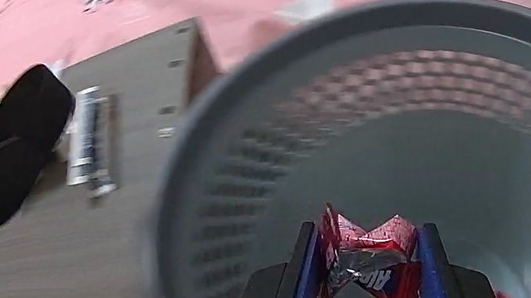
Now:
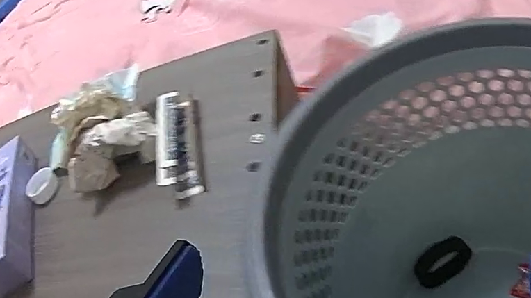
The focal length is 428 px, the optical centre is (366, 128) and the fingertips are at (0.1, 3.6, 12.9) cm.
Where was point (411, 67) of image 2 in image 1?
[323, 51]
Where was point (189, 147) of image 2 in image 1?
[103, 144]
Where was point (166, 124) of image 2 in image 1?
[83, 121]
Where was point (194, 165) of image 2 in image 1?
[107, 162]
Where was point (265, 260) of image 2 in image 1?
[157, 260]
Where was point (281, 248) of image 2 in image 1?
[175, 247]
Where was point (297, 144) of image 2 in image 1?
[197, 139]
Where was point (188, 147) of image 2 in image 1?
[102, 144]
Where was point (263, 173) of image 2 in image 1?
[160, 170]
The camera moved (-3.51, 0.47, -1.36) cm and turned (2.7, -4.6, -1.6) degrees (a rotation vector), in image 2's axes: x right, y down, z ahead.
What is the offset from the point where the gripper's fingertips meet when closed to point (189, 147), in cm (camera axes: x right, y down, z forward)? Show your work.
In image 1: (103, 144)
Lens distortion: too large to triangulate
Depth by eye ≈ 26.7 cm
Right of the camera ≈ -11.8 cm
Down from the camera ≈ 1.3 cm
Offset = (right, down, depth) - fingertips = (-11.8, 1.3, 26.7) - (0.1, 3.6, 12.9) = (-11.9, -2.3, 13.8) cm
Between the fingers? no
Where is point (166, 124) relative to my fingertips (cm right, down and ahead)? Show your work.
In image 1: (83, 121)
Lens distortion: too large to triangulate
Depth by eye ≈ 27.9 cm
Right of the camera ≈ -14.2 cm
Down from the camera ≈ -0.3 cm
Offset = (right, down, depth) - fingertips = (-14.2, -0.3, 27.9) - (0.1, 3.6, 12.9) = (-14.3, -3.9, 15.0) cm
Between the fingers? no
